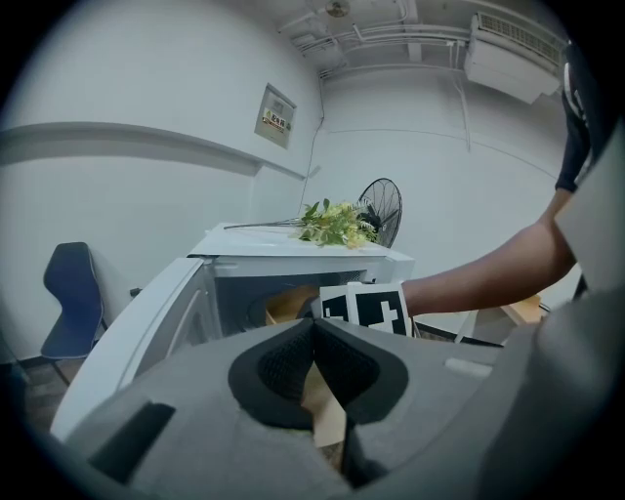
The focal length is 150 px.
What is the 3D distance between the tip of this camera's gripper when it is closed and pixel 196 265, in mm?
135

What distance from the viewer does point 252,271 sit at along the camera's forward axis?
0.191 m

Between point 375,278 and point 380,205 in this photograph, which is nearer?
point 375,278

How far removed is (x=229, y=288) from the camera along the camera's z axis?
41.1 centimetres

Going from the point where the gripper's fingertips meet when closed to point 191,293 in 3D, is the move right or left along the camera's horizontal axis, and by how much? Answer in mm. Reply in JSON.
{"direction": "left", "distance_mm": 119}

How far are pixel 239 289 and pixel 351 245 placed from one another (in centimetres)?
35.7

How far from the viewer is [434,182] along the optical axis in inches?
45.06

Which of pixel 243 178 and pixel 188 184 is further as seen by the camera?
pixel 243 178

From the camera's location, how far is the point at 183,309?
0.293ft

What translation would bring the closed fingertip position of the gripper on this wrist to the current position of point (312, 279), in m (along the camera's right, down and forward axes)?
(-0.010, 0.060, 0.385)

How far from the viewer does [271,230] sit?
0.337 metres

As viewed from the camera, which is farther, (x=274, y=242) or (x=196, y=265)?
(x=274, y=242)

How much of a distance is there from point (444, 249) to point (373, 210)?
899 millimetres

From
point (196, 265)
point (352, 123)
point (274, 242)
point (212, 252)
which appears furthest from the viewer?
point (352, 123)

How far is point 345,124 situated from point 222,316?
6.943ft

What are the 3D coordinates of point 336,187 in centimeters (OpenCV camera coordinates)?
(28.0, -68.5, 164.7)

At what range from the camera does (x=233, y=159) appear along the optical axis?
106.8cm

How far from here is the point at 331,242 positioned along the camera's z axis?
0.312 metres

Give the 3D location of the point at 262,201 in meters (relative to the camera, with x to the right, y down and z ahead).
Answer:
(-0.496, -0.444, 1.384)

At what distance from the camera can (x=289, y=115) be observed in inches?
48.69

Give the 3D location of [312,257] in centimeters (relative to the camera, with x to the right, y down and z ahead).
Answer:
(0.1, 1.7, 22.5)

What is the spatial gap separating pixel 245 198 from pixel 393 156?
1560 millimetres

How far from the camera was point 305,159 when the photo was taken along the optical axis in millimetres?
1639

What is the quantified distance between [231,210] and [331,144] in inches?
54.79

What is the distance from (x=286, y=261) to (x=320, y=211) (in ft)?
0.563

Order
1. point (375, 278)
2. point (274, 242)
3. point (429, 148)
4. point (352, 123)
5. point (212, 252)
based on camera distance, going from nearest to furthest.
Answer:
1. point (212, 252)
2. point (274, 242)
3. point (375, 278)
4. point (429, 148)
5. point (352, 123)

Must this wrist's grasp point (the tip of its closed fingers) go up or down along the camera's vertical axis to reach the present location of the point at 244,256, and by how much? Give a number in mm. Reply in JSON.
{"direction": "up", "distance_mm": 41}
